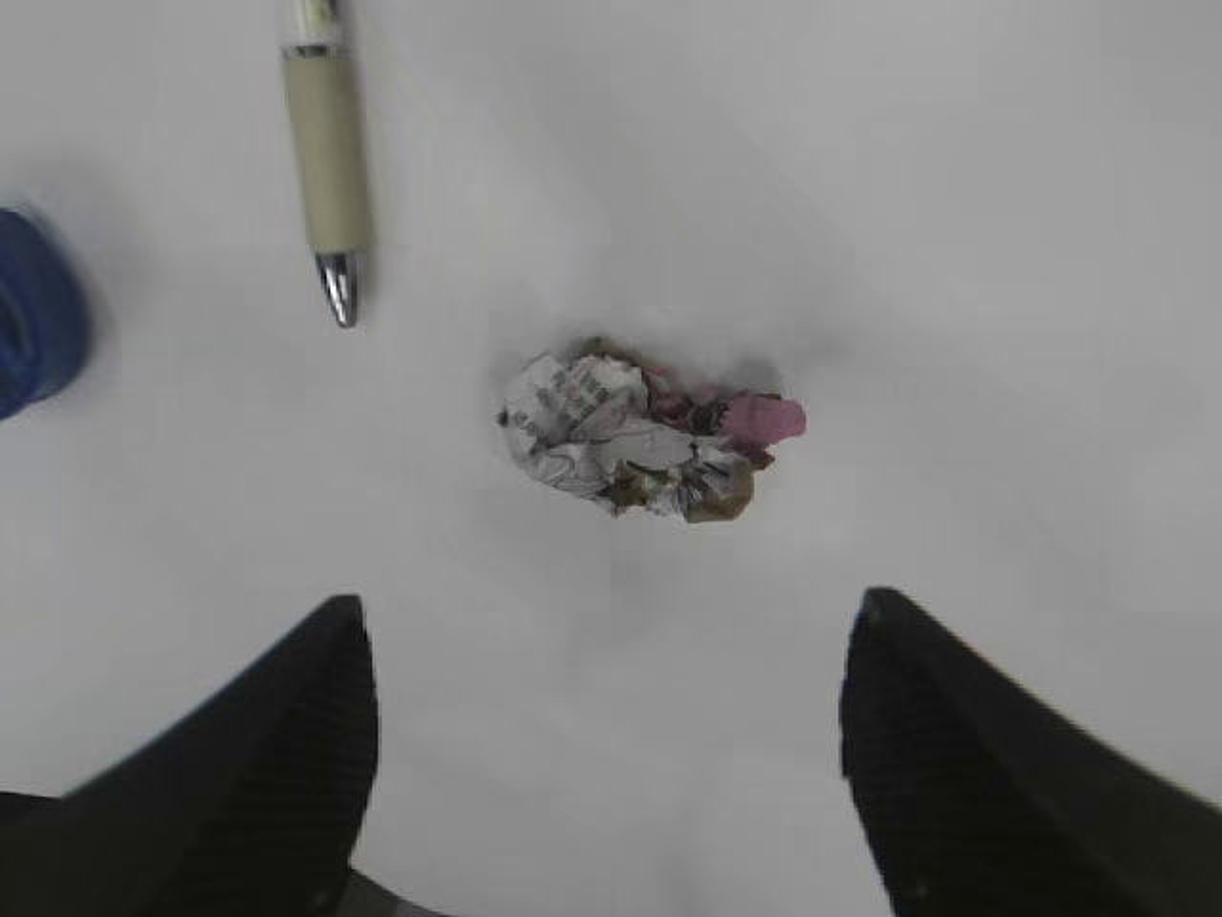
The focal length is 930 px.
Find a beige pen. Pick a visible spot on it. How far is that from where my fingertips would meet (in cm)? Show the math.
Where the fingertips would meet: pixel (606, 618), depth ~ 12.1 cm
Beige pen: pixel (321, 165), depth ~ 18.6 cm
Ahead = object depth - fingertip depth = 18.6 - 12.1 = 6.5 cm
Right of the fingertips ~ -5.7 cm
Down from the fingertips ~ -7.6 cm
Distance = sqrt(ahead**2 + right**2 + down**2) = sqrt(6.5**2 + (-5.7)**2 + (-7.6)**2) = 11.5 cm
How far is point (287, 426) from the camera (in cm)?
21.1
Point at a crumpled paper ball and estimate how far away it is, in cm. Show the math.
Pixel: (642, 434)
Edges: (502, 398), (766, 467)
Apparent size = sqrt((766 - 502)**2 + (467 - 398)**2) = 273 px
Physical size ~ 5.8 cm
Depth = focal length * physical size / apparent size = 930 * 5.8 / 273 = 19.8 cm
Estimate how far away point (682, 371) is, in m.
0.21
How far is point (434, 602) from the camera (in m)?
0.22
